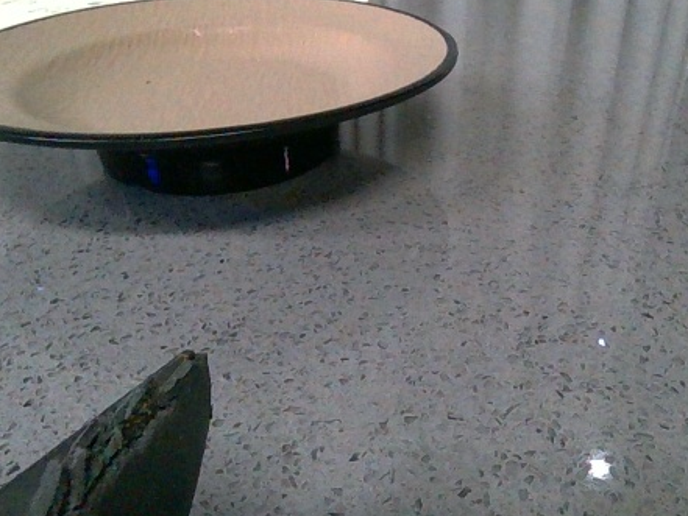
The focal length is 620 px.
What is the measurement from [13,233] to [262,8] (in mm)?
194

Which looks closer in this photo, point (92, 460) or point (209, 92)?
point (92, 460)

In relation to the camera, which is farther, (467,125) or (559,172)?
(467,125)

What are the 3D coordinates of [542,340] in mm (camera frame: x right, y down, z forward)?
(56, 23, 173)

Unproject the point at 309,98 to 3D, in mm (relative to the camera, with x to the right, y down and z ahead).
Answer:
(-16, -76, 294)

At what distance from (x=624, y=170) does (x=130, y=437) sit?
250 mm

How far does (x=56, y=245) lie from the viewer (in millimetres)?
230

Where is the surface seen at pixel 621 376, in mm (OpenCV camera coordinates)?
(74, 32, 160)

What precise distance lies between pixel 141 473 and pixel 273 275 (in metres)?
0.13

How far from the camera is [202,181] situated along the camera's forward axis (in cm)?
25.5

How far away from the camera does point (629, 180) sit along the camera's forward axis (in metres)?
0.26

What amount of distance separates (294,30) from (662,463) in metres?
0.29

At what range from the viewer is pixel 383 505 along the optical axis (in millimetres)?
133

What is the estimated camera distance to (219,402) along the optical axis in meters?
0.16

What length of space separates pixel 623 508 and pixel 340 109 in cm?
14.8

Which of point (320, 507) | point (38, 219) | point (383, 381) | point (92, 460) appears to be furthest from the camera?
point (38, 219)

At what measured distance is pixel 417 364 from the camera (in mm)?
168

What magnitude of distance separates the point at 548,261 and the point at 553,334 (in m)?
0.04

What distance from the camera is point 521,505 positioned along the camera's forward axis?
0.426 ft

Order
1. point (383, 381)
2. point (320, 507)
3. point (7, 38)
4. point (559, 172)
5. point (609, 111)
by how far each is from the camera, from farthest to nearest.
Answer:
1. point (609, 111)
2. point (7, 38)
3. point (559, 172)
4. point (383, 381)
5. point (320, 507)

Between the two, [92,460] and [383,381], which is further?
[383,381]

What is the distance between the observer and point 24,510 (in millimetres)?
69

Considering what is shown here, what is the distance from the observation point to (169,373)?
93 millimetres
